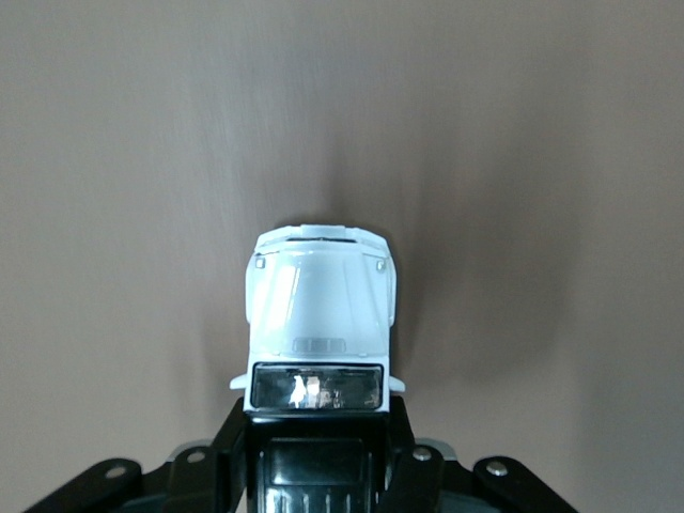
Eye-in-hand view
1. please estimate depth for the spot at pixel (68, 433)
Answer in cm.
Approximately 16.8 cm
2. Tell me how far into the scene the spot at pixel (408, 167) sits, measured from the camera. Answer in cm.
Approximately 15.1 cm
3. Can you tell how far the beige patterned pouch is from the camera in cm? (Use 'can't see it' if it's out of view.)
can't see it
